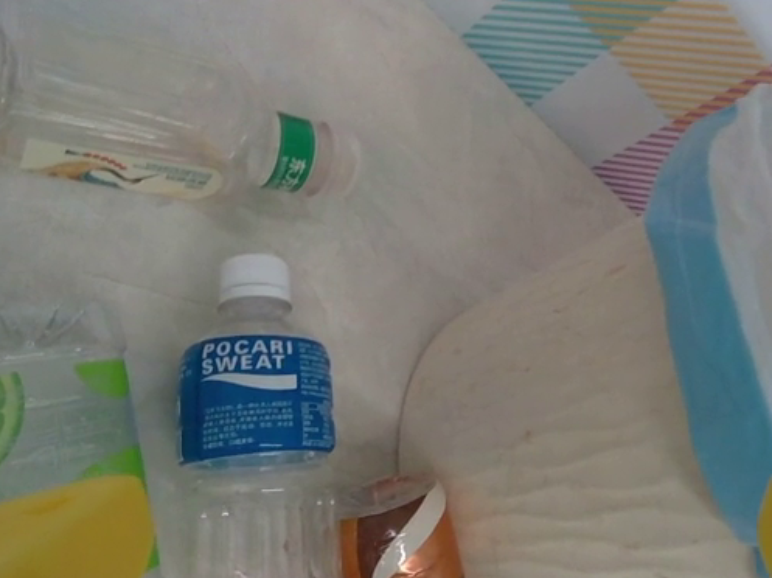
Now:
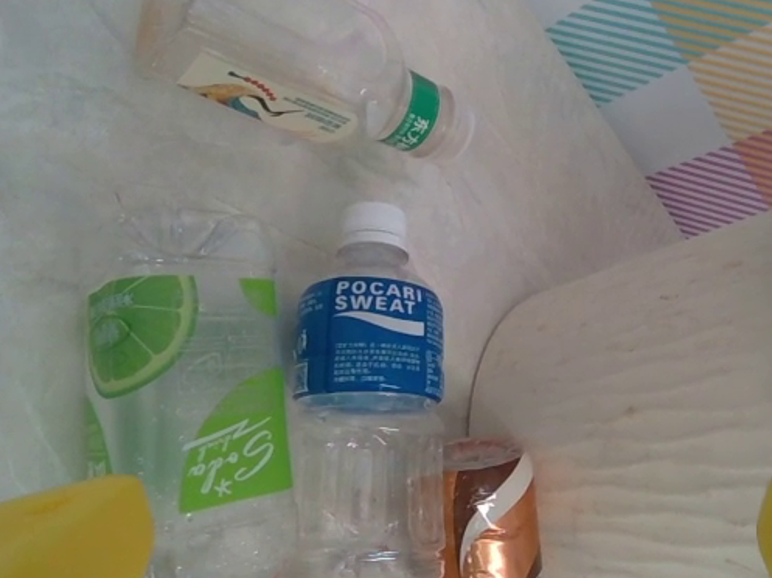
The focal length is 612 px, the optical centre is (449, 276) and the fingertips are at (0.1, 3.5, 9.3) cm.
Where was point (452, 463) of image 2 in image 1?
[356, 510]
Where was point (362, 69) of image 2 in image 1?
[214, 124]
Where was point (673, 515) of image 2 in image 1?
[576, 541]
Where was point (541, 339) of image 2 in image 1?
[455, 363]
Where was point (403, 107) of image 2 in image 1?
[272, 152]
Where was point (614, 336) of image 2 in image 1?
[514, 356]
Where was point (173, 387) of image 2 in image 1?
out of view
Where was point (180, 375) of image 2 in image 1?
[7, 476]
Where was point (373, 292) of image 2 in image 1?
[238, 352]
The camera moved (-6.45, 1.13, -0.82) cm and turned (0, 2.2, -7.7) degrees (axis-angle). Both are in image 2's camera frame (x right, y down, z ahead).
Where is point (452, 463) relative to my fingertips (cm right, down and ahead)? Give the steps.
Match in image 1: (356, 510)
Lens distortion: small
Corrected for the turn = (356, 510) rotated by (0, -2.2, 7.7) degrees = (301, 496)
Disparity in x = 301 − 452 = -151 px
Pixels from centre = 301 − 449 = -148 px
Depth = (focal length × move right − pixels from centre × move ahead) / disparity = (612 × (-6.45) − (-148) × (-0.82)) / (-151) = (-3947.4 − 121.36) / (-151) = -4068.76 / (-151) = 26.9 cm
Right of the camera = (x − centre x) × depth / focal length = (452 − 449) × 26.9 / 612 = 0.1 cm
Down from the camera = (y − centre y) × depth / focal length = (463 − 276) × 26.9 / 612 = 8.2 cm
From the fingertips = (right, down, depth) − fingertips = (0.1, 8.2, 26.9) − (0.1, 3.5, 9.3) = (0.0, 4.7, 17.6) cm
Between the fingers? no
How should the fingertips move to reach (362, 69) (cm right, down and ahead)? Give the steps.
Match in image 1: (214, 124)
Lens distortion: small
Corrected for the turn = (214, 124) rotated by (0, -2.2, 7.7) degrees = (210, 90)
Disparity in x = 210 − 362 = -152 px
Pixels from centre = 210 − 449 = -239 px
Depth = (focal length × move right − pixels from centre × move ahead) / disparity = (612 × (-6.45) − (-239) × (-0.82)) / (-152) = (-3947.4 − 195.98) / (-152) = -4143.38 / (-152) = 27.3 cm
Right of the camera = (x − centre x) × depth / focal length = (362 − 449) × 27.3 / 612 = -3.9 cm
Down from the camera = (y − centre y) × depth / focal length = (69 − 276) × 27.3 / 612 = -9.2 cm
From the fingertips = (right, down, depth) − fingertips = (-3.9, -9.2, 27.3) − (0.1, 3.5, 9.3) = (-4.0, -12.7, 18.0) cm
Between the fingers? no
